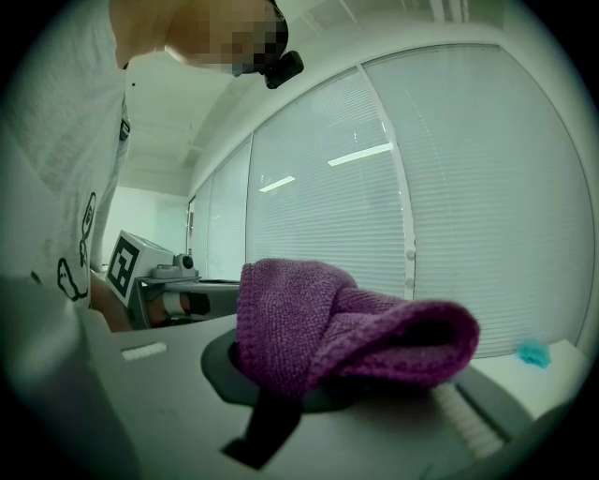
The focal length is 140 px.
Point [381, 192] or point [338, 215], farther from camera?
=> point [338, 215]
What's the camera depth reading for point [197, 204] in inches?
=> 97
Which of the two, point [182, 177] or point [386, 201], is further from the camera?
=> point [182, 177]
